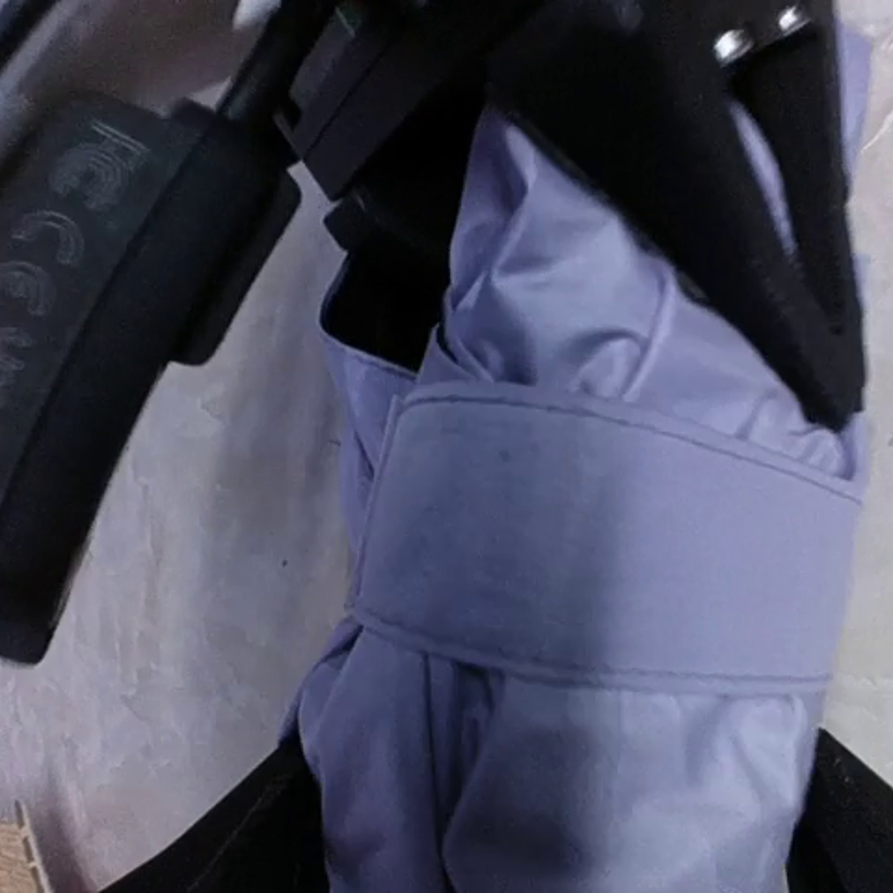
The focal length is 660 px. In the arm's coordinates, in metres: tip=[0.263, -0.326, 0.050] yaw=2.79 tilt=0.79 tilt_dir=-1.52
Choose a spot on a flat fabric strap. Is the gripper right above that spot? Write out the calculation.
Flat fabric strap: pixel (599, 559)
Spot straight below the gripper: (553, 773)
Gap right in the image: about 0.019 m
Gap up in the image: about 0.030 m
Image right, in the arm's axes = (cos(yaw), sin(yaw)) = (cos(2.79), sin(2.79)) = (-0.939, 0.344)
Image up, in the arm's axes = (-sin(yaw), cos(yaw)) = (-0.344, -0.939)
Move = gap right * image right + gap up * image up = 0.019 * (-0.939, 0.344) + 0.030 * (-0.344, -0.939) = (-0.028, -0.022) m
Target = tip + move = (0.263, -0.326) + (-0.028, -0.022) = (0.235, -0.348) m
Distance to move = sqrt((-0.028)^2 + (-0.022)^2) = 0.036 m
Lined up (within 0.02 m)? 0.036 >= 0.02, so no
